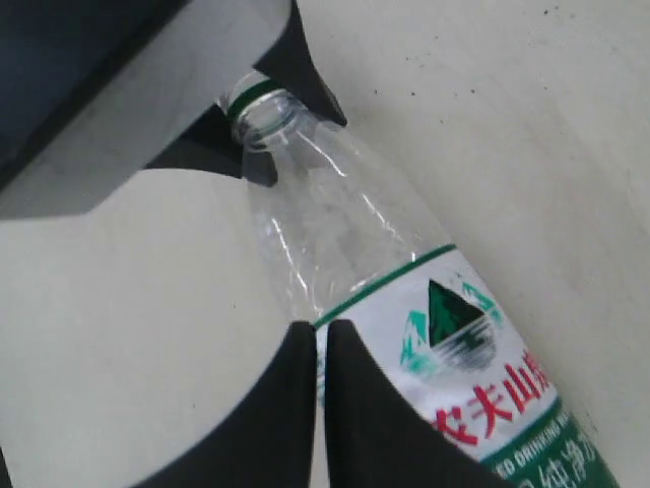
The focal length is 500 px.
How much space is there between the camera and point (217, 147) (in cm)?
16.8

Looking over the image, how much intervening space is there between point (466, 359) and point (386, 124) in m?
0.11

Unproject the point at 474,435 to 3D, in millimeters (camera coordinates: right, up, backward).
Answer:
(36, -51, -120)

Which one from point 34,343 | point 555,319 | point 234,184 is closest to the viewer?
point 555,319

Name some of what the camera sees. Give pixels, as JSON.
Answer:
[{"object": "bottle", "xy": [407, 294]}]

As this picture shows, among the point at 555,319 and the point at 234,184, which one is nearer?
the point at 555,319

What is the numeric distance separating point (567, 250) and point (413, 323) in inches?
3.14

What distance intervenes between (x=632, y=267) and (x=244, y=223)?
15.5 cm

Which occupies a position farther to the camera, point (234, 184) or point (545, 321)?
point (234, 184)

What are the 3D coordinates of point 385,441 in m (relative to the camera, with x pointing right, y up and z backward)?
(0.009, -0.030, -0.069)

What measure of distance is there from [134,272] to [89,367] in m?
0.05

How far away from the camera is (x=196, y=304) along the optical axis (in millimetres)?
237

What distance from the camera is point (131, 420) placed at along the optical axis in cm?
24.5

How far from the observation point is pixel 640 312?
0.557 feet

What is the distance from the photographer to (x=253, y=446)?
6.8 centimetres

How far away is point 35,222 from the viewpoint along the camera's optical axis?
0.28 meters

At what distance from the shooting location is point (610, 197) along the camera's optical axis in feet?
0.58

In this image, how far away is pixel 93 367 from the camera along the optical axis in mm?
257
